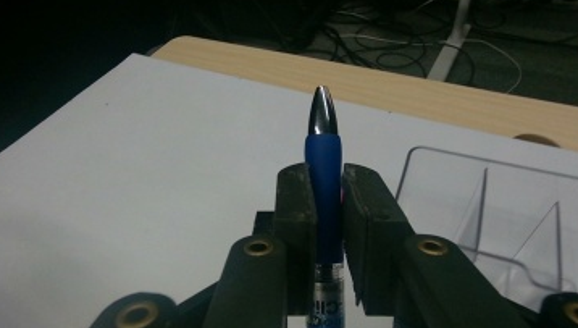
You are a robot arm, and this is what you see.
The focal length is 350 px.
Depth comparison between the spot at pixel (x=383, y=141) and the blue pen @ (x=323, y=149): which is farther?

It's the spot at pixel (x=383, y=141).

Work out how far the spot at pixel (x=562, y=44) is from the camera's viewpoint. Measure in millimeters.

About 1483 millimeters from the camera.

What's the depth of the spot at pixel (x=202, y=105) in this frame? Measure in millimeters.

About 437 millimeters.

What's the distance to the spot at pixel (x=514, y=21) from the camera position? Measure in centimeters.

Approximately 164.4 centimeters.

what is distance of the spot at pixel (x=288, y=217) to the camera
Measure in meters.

The spot at pixel (x=288, y=217) sits about 0.075 meters away.

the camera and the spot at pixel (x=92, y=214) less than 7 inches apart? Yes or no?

No.

